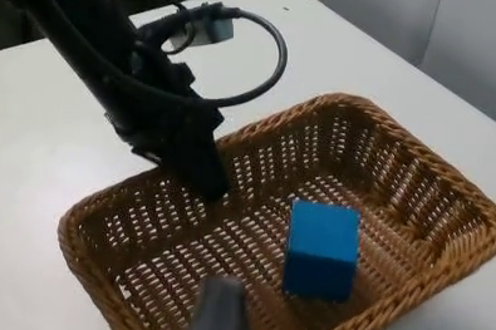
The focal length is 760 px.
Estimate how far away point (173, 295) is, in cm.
63.0
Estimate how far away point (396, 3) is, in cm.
101.4
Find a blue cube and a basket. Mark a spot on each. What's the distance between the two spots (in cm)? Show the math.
Blue cube: pixel (324, 230), depth ≈ 61.9 cm
Basket: pixel (142, 241), depth ≈ 64.8 cm
Offset across the image ≈ 14.9 cm
Depth offset = 64.8 - 61.9 = 2.9 cm
Total distance = √(offset across the image² + depth offset²) = √(14.9² + 2.9²) = 15.2 cm
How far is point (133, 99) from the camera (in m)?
0.546
